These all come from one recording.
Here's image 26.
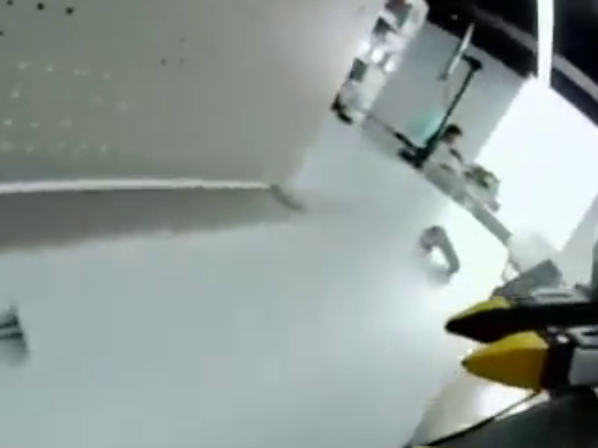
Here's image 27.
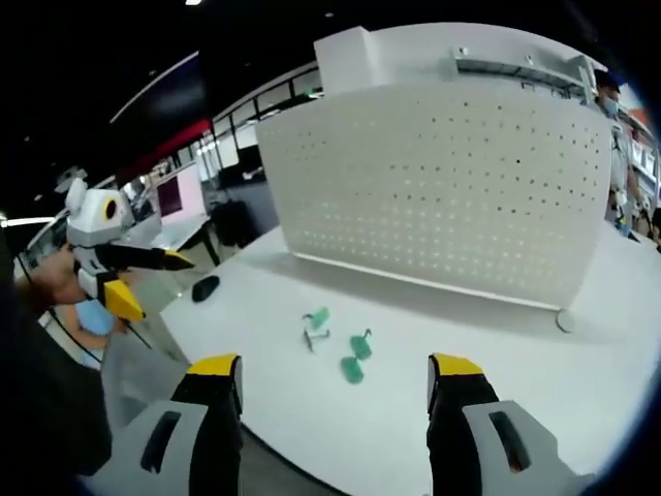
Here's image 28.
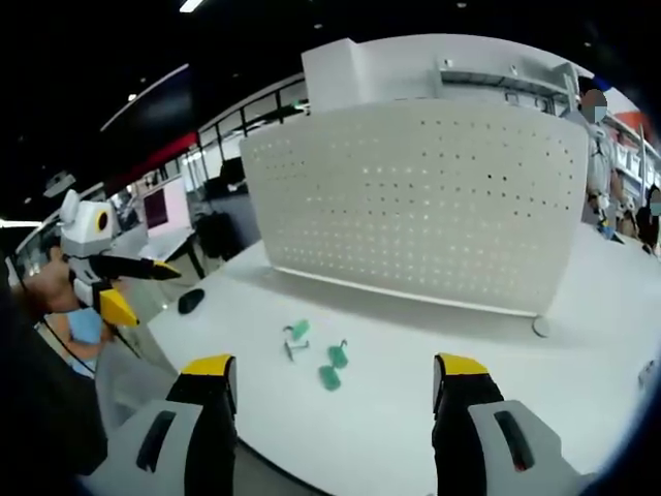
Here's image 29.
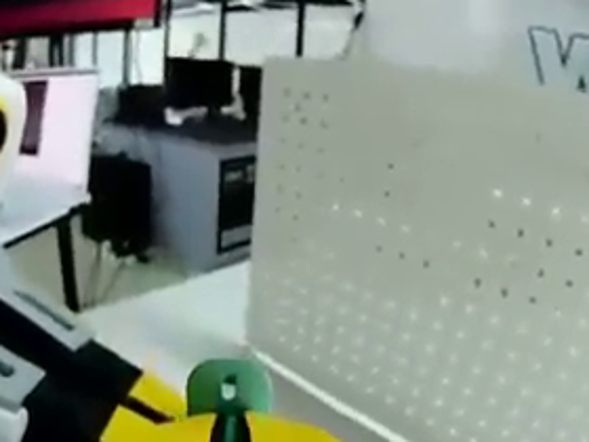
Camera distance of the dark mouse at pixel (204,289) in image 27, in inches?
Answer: I'd estimate 19.8 in.
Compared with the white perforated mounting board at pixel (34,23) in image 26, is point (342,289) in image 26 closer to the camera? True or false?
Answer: false
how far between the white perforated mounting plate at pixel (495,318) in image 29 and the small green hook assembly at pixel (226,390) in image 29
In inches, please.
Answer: Around 11.7 in.
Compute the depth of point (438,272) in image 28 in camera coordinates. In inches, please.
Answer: I'd estimate 14.7 in.
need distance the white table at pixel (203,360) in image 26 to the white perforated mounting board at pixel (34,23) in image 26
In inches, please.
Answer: The distance is about 11.6 in.
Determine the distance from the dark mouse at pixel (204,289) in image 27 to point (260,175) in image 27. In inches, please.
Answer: ~100.1 in
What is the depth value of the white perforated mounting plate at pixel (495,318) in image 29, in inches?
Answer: It's roughly 13.7 in from the lens.
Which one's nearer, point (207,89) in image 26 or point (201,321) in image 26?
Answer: Looks like point (201,321) in image 26.
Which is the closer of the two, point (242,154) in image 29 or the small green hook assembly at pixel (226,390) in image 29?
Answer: Looks like the small green hook assembly at pixel (226,390) in image 29.
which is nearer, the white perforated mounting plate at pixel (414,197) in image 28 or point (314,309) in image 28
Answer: The nearer one is the white perforated mounting plate at pixel (414,197) in image 28.
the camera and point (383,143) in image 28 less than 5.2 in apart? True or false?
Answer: false
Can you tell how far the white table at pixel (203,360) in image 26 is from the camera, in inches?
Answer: Approximately 10.7 in.
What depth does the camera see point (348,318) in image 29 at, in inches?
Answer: Estimated at 17.9 in.
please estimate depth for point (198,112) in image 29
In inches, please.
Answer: 116.9 in or so.
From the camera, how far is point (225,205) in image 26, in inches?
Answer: The depth is 19.8 in.
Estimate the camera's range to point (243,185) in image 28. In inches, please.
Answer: It's 107.8 in away.
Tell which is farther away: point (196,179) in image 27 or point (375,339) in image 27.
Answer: Point (196,179) in image 27 is more distant.
